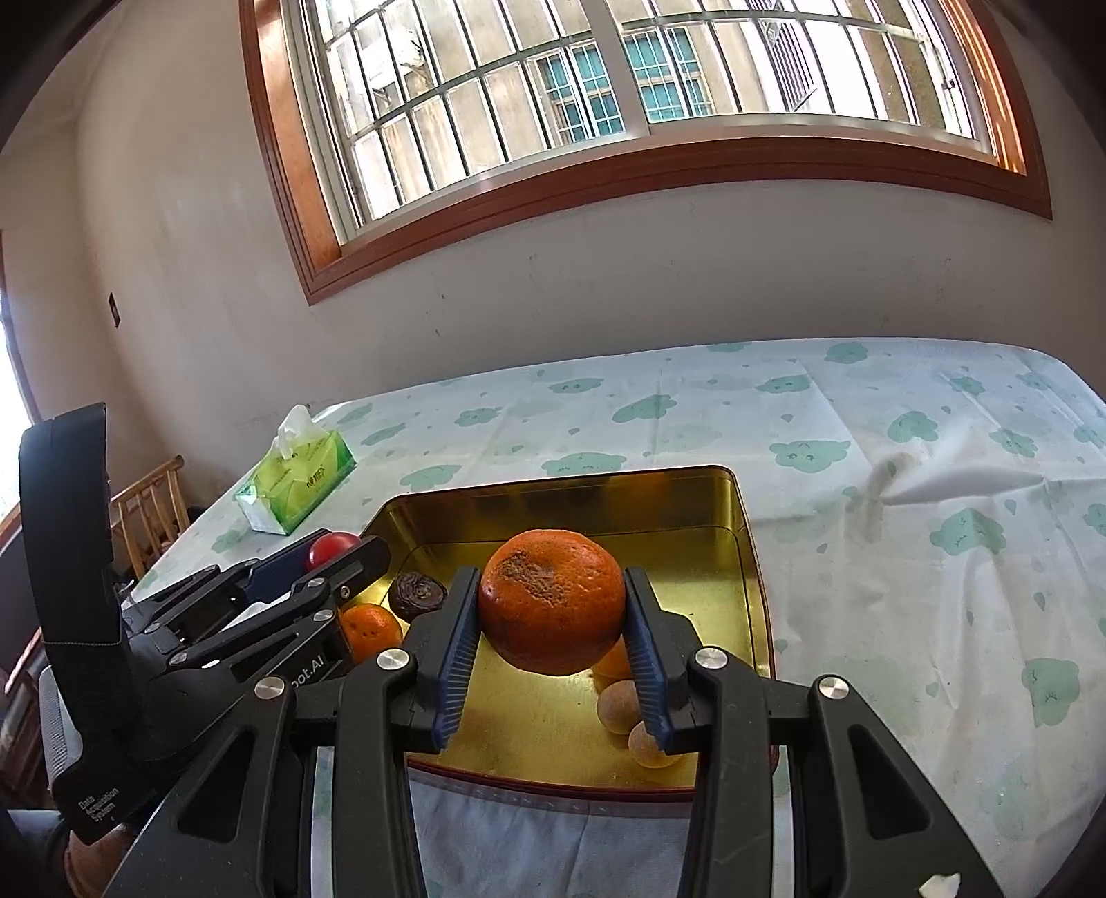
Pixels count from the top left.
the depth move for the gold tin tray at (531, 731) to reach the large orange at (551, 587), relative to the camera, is closer
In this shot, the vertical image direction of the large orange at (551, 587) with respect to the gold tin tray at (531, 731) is up.
